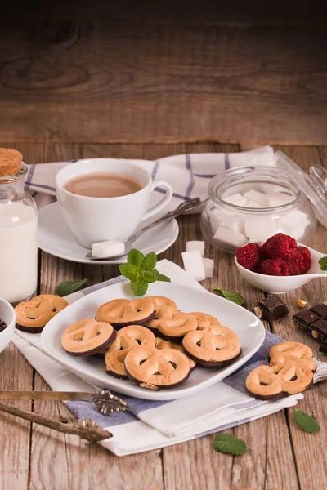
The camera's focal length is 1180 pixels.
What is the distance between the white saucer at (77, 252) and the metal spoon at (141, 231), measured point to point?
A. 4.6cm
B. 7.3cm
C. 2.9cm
B
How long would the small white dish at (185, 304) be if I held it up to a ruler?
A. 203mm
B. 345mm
A
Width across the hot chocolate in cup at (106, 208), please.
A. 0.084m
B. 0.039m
A
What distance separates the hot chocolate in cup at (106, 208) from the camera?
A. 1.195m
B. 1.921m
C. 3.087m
A
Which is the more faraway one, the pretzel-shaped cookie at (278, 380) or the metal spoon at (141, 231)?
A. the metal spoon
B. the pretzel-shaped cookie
A
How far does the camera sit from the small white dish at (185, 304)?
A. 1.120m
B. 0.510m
A
